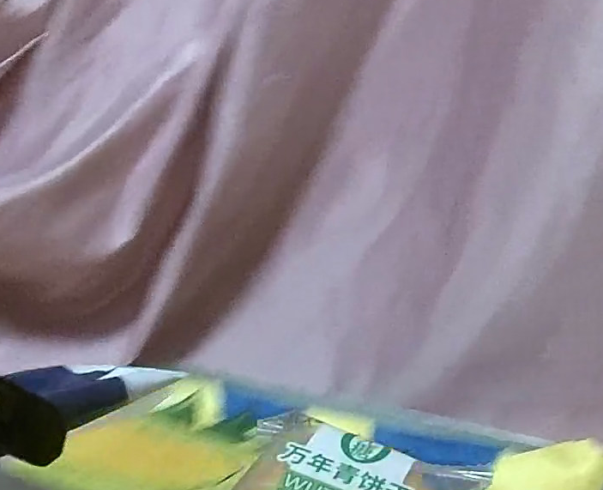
Question: Where along the depth axis is the spot at (207, 385), counting from the camera? Answer in a sentence.
Answer: That's 50.3 centimeters.

Question: Where along the depth axis is the spot at (264, 107), counting from the camera? Answer in a sentence.
Answer: That's 53.9 centimeters.

Question: Where along the depth axis is the spot at (51, 236), counting from the camera? Answer in a sentence.
Answer: That's 49.4 centimeters.

Question: Where along the depth axis is the spot at (46, 236), counting from the camera? Answer in a sentence.
Answer: That's 49.1 centimeters.

